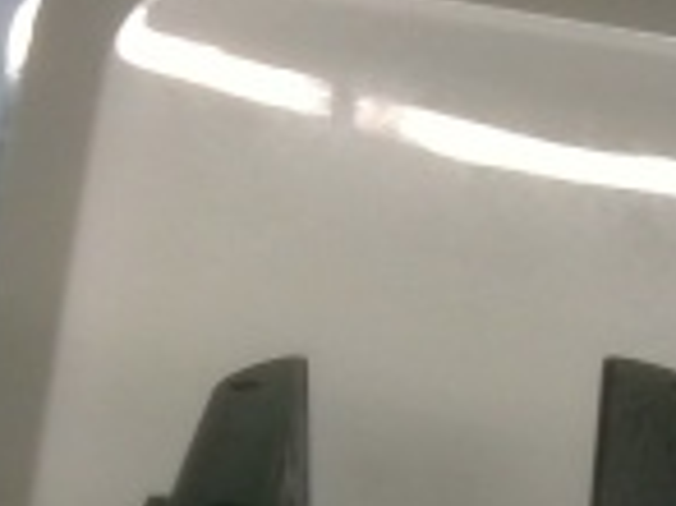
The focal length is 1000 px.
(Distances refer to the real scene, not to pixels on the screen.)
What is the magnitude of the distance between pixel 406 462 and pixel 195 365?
1.55 inches

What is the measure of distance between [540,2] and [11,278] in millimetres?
99

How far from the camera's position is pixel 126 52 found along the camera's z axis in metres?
0.174

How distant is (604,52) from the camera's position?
15.8cm

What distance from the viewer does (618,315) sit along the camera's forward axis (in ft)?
0.519

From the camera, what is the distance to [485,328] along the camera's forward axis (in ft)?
0.529

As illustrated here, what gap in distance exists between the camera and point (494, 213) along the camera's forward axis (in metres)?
0.162

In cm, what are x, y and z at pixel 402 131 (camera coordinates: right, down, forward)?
(1.1, -1.9, 16.6)

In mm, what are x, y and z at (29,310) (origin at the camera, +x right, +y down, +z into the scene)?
(-53, 10, 174)

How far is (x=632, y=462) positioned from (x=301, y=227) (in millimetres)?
88

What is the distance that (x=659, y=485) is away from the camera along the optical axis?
83 mm

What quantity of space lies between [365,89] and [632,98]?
4.2cm

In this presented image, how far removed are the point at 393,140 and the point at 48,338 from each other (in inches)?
2.68

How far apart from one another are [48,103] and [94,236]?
24 millimetres

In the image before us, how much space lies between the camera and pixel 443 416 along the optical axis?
0.530 ft

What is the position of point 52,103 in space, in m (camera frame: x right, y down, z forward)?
(-0.048, -0.025, 0.175)

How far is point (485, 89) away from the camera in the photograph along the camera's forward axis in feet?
0.536

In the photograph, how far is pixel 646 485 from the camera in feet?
0.283

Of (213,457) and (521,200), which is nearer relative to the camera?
(213,457)

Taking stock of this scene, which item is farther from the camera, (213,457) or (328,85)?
(328,85)
